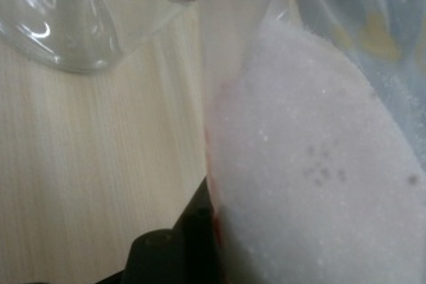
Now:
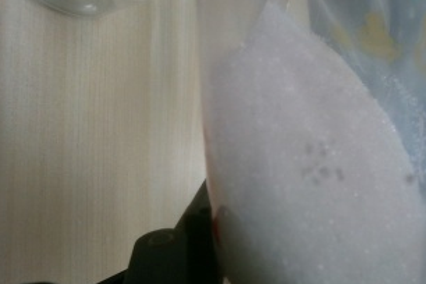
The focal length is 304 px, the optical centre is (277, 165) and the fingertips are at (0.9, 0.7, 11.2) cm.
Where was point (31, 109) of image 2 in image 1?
[68, 165]
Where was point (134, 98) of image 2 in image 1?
[157, 136]
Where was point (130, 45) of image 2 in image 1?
[143, 88]
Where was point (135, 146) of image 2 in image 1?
[169, 182]
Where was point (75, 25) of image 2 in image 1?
[92, 81]
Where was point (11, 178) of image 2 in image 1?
[64, 234]
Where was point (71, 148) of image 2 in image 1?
[111, 194]
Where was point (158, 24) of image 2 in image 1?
[164, 63]
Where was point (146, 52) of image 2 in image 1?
[159, 91]
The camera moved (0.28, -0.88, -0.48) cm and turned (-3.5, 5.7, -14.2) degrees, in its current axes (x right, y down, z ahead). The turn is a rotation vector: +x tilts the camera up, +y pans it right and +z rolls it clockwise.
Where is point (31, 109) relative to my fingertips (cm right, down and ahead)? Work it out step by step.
Match in image 1: (68, 165)
Lens distortion: small
Corrected for the turn = (68, 165) rotated by (3.5, -5.7, 14.2) degrees = (28, 86)
Parallax in y = 86 - 109 = -23 px
Pixels from centre = 86 - 165 = -79 px
Depth = (focal length · move down - pixels from centre · move ahead) / parallax = (304 · (-0.88) - (-79) · (-0.48)) / (-23) = (-267.52 - 37.92) / (-23) = -305.44 / (-23) = 13.3 cm
Right of the camera = (x - centre x) · depth / focal length = (31 - 277) · 13.3 / 304 = -10.8 cm
Down from the camera = (y - centre y) · depth / focal length = (109 - 165) · 13.3 / 304 = -2.5 cm
From the fingertips = (right, down, depth) - fingertips = (-10.8, -2.5, 13.3) - (0.9, 0.7, 11.2) = (-11.7, -3.2, 2.1) cm
If I closed now, would that point be between the fingertips? no
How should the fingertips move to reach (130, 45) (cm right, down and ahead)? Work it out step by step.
Match in image 1: (143, 88)
Lens distortion: small
Corrected for the turn = (143, 88) rotated by (3.5, -5.7, 14.2) degrees = (130, 27)
Parallax in y = 27 - 45 = -18 px
Pixels from centre = 27 - 165 = -138 px
Depth = (focal length · move down - pixels from centre · move ahead) / parallax = (304 · (-0.88) - (-138) · (-0.48)) / (-18) = (-267.52 - 66.24) / (-18) = -333.76 / (-18) = 18.5 cm
Right of the camera = (x - centre x) · depth / focal length = (130 - 277) · 18.5 / 304 = -8.9 cm
Down from the camera = (y - centre y) · depth / focal length = (45 - 165) · 18.5 / 304 = -7.3 cm
From the fingertips = (right, down, depth) - fingertips = (-8.9, -7.3, 18.5) - (0.9, 0.7, 11.2) = (-9.8, -8.0, 7.3) cm
If I closed now, would that point be between the fingertips? no
